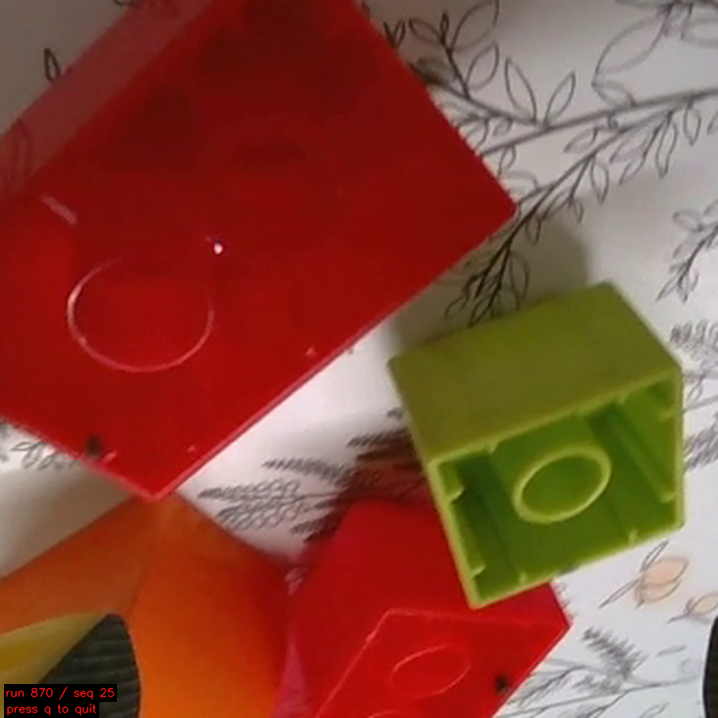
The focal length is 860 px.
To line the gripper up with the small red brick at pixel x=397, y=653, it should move 0.3 centimetres to the left and 1.9 centimetres down.
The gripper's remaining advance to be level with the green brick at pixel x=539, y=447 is 1.8 centimetres.
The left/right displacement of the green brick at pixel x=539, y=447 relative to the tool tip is 1.5 centimetres to the right.
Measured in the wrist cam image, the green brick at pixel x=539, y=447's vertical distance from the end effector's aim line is 1.5 centimetres up.
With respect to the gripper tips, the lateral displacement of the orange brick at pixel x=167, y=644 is 3.2 centimetres to the left.
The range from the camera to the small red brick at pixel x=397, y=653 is 11.8 centimetres.
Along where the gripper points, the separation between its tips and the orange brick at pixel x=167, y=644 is 1.2 centimetres.
